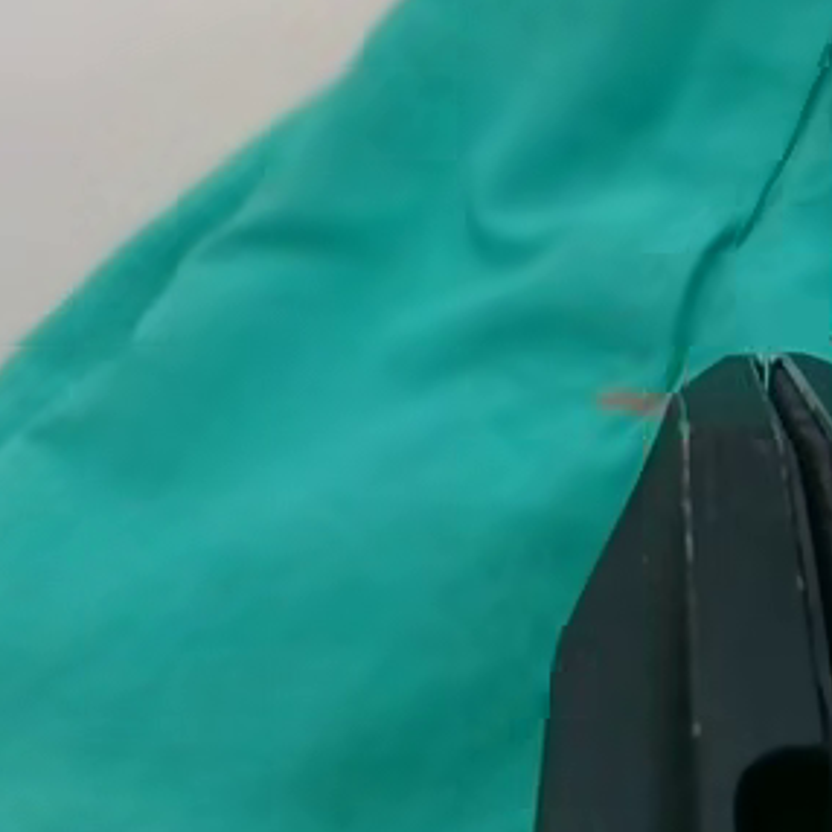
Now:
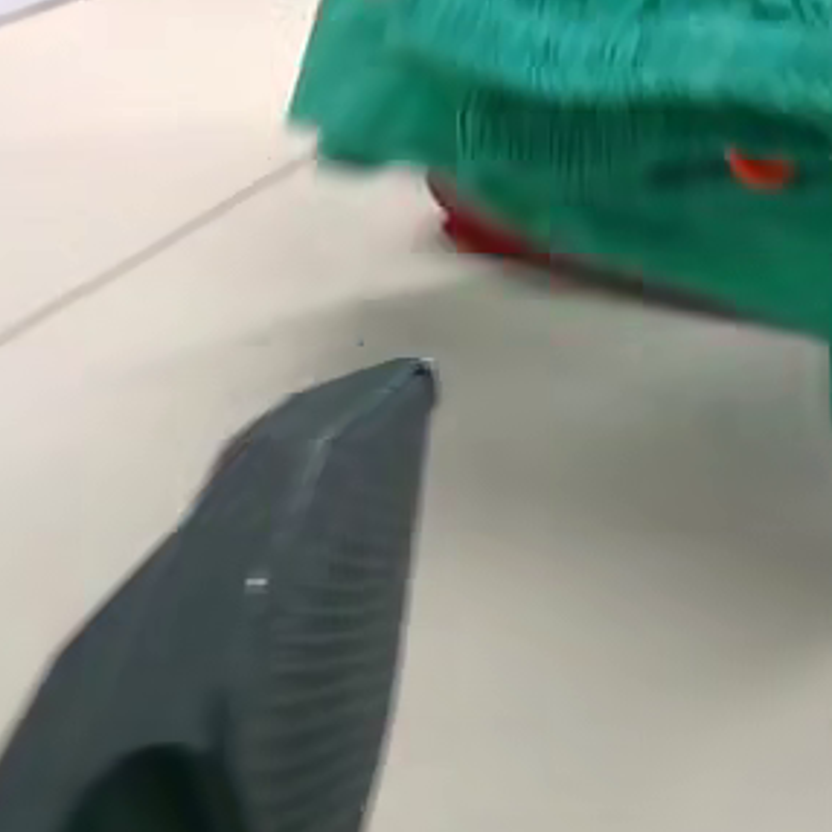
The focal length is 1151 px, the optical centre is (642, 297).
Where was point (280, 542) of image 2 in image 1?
on the gripper
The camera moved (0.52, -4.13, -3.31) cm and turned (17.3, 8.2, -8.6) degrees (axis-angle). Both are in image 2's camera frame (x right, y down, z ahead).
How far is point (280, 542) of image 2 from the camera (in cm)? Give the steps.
In image 1: it moves with the camera, so can't triangulate
Depth by eye ≈ 6.7 cm
